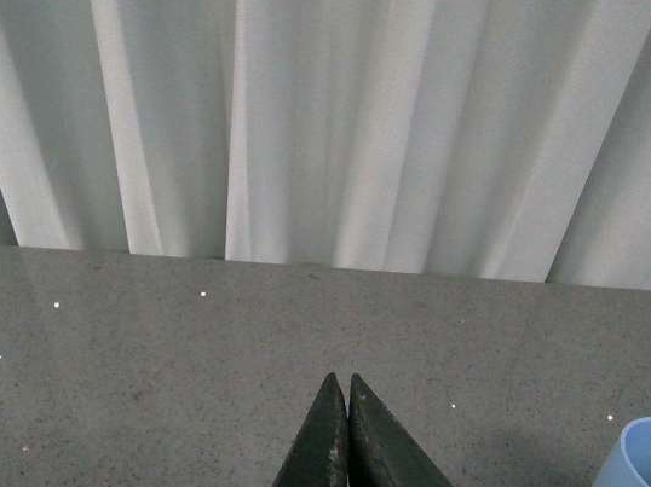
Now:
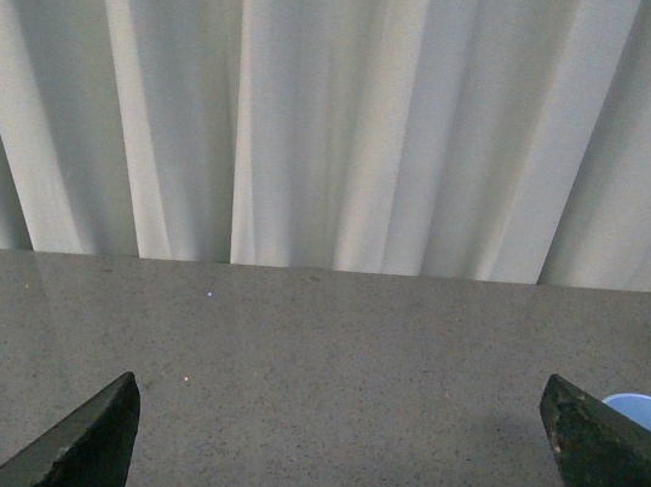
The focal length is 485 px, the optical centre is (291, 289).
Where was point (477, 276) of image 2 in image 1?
[483, 274]
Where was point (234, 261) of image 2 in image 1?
[229, 257]
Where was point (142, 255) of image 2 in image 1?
[132, 251]
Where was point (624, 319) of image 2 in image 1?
[637, 321]
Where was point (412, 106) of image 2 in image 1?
[418, 96]
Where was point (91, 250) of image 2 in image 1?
[78, 246]
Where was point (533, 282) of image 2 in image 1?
[541, 280]
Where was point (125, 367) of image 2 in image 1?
[112, 376]
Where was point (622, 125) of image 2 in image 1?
[642, 116]
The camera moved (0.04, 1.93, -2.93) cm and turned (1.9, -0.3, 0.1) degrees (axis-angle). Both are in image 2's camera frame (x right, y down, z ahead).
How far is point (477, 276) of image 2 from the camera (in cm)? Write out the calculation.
In image 1: (483, 274)
Lens distortion: small
With the camera's turn undone = (483, 274) rotated by (-1.9, 0.3, -0.1) degrees = (486, 290)
Shift in y = 290 - 276 = 14 px
Pixels from centre = 290 - 289 = 1 px
Depth = (focal length · move down - pixels from centre · move ahead) / shift = (485 · 1.93 - 1 · (-2.93)) / 14 = (936.05 - (-2.93)) / 14 = 938.98 / 14 = 67.1 cm
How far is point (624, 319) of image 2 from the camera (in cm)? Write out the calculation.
In image 1: (637, 321)
Lens distortion: small
With the camera's turn undone = (637, 321) rotated by (-1.9, 0.3, -0.1) degrees = (642, 337)
Shift in x = 642 - 624 = 18 px
Pixels from centre = 642 - 291 = 351 px
Depth = (focal length · move right - pixels from centre · move ahead) / shift = (485 · 0.04 - 351 · (-2.93)) / 18 = (19.4 - (-1028.43)) / 18 = 1047.83 / 18 = 58.2 cm
